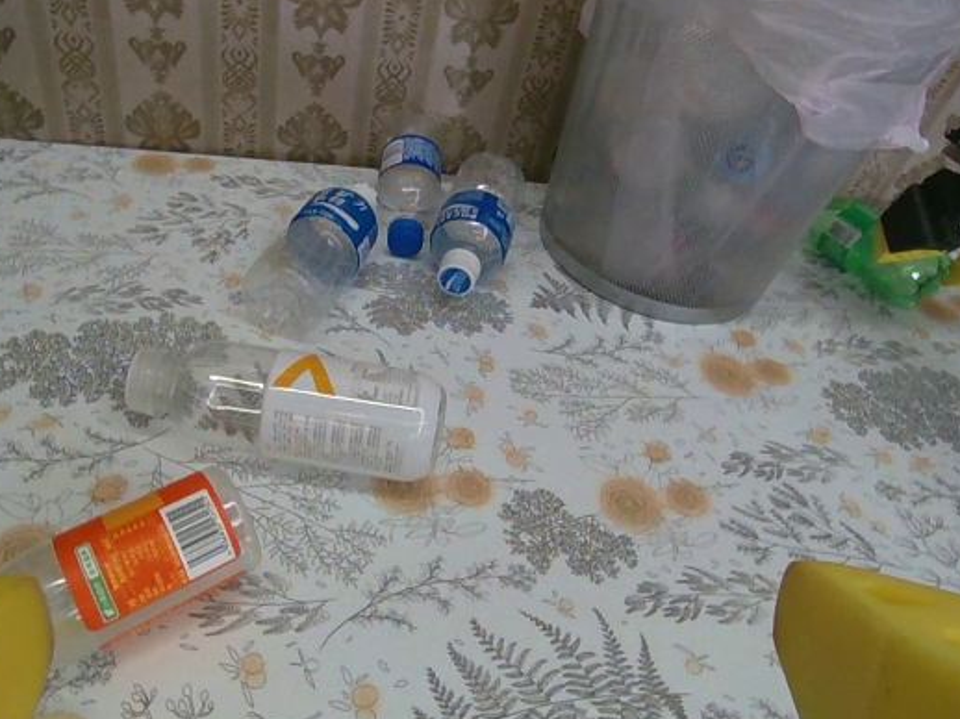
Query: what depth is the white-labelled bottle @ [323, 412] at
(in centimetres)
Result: 41.1cm.
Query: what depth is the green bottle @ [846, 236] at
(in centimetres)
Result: 68.3cm.
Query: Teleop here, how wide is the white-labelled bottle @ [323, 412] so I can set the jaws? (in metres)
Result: 0.063m.
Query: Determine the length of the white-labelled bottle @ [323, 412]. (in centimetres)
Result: 18.3cm.
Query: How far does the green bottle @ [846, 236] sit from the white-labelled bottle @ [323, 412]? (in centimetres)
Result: 56.2cm.
